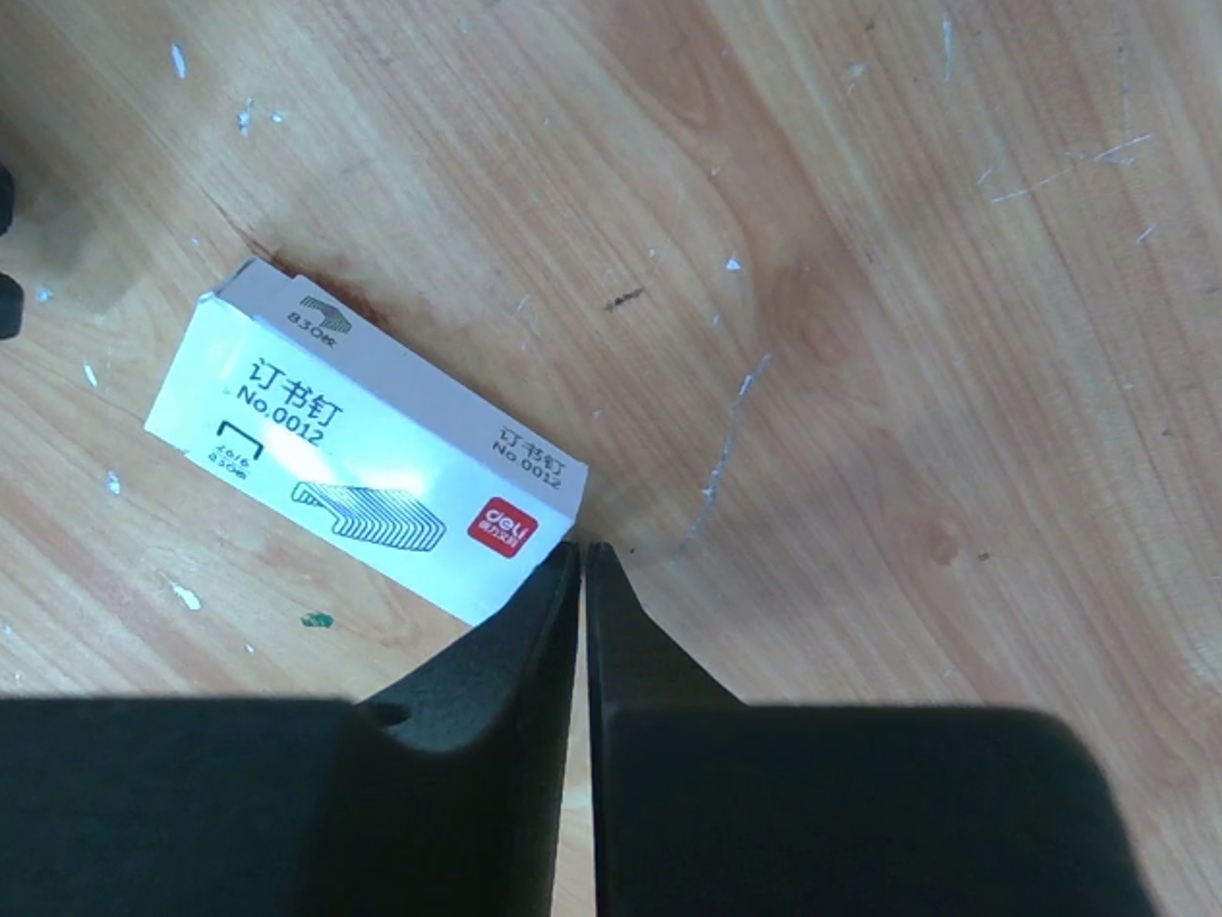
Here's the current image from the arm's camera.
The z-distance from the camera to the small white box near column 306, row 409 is 11.9 cm.
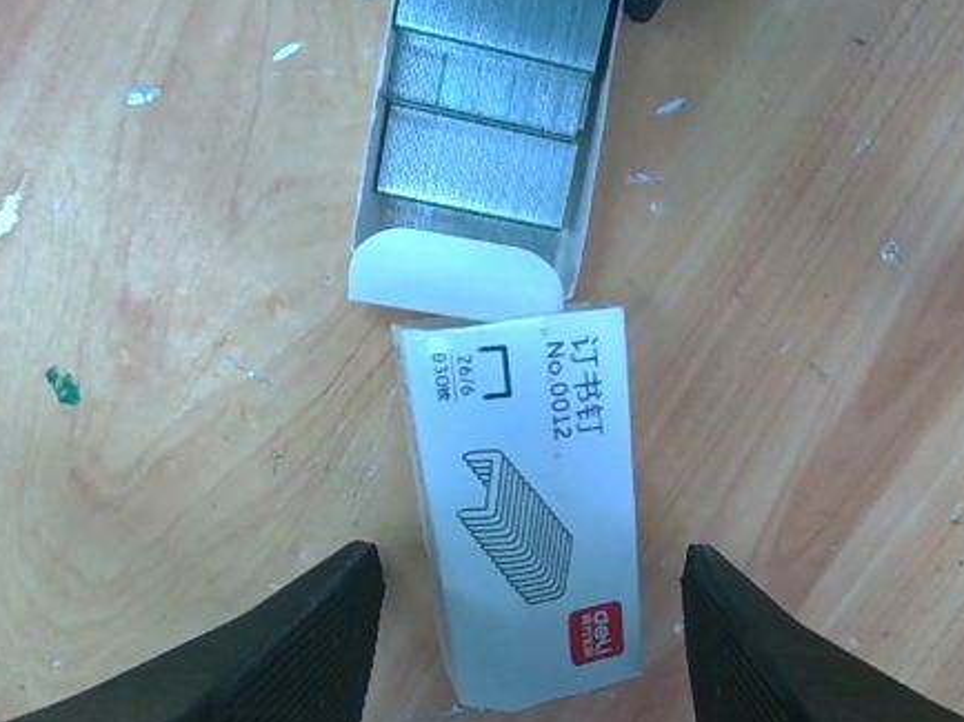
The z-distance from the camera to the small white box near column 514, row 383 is 12.6 cm.
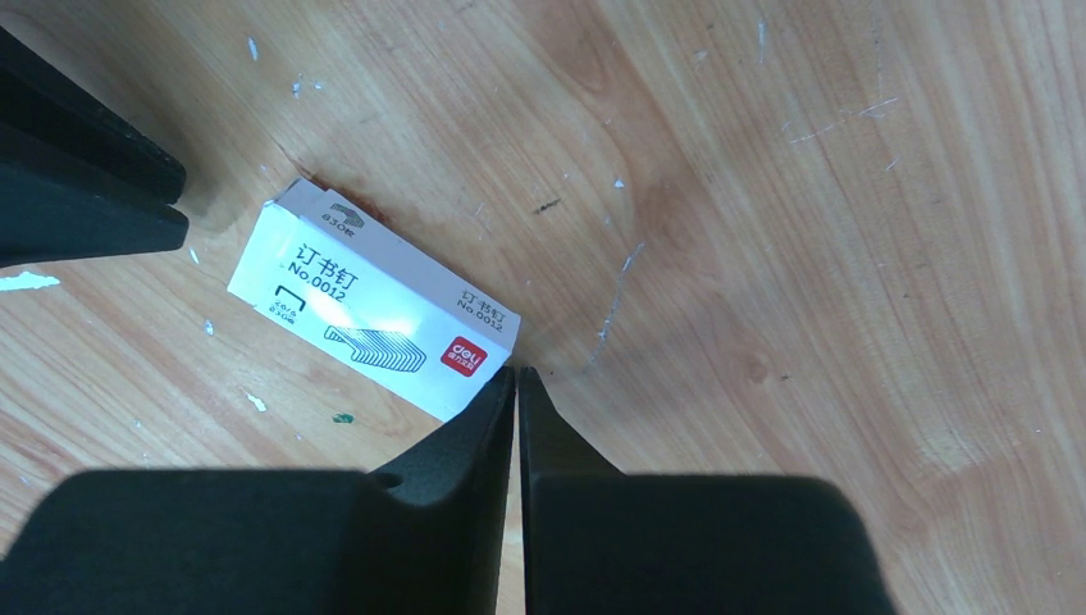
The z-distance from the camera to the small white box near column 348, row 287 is 12.0 cm.
